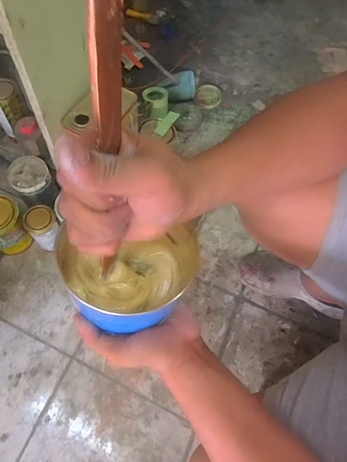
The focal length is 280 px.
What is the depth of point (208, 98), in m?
0.951
